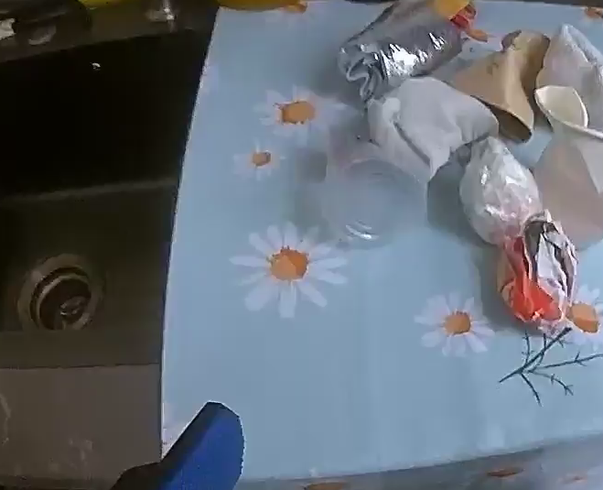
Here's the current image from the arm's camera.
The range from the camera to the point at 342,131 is 400 mm.
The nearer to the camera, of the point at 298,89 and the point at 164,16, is the point at 298,89.
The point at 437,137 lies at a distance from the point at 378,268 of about 87 mm.
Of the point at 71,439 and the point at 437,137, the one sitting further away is the point at 437,137.
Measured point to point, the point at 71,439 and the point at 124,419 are 36 mm apart.
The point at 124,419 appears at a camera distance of 288 mm.
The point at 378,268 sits 328 mm from the camera.
